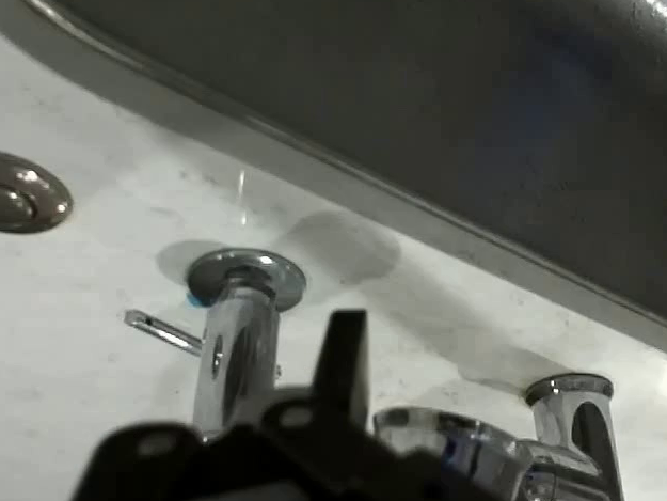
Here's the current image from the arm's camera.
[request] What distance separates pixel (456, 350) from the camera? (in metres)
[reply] about 0.405 metres
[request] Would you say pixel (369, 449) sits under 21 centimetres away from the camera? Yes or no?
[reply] yes
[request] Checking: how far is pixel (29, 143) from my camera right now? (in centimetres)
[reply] about 28.6 centimetres
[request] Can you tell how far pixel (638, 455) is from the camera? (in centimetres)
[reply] about 52.6 centimetres
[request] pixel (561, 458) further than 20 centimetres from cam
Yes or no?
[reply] yes
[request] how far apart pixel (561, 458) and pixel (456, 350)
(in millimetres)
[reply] about 76 millimetres
